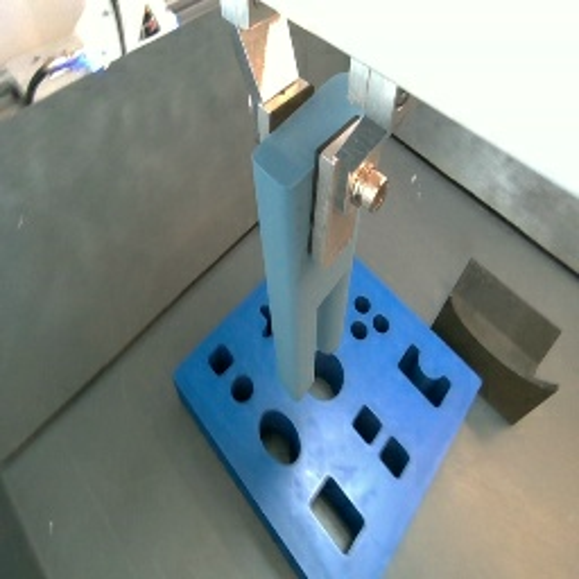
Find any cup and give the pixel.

cup not visible

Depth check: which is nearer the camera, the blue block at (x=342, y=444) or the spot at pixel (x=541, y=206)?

blue block at (x=342, y=444)

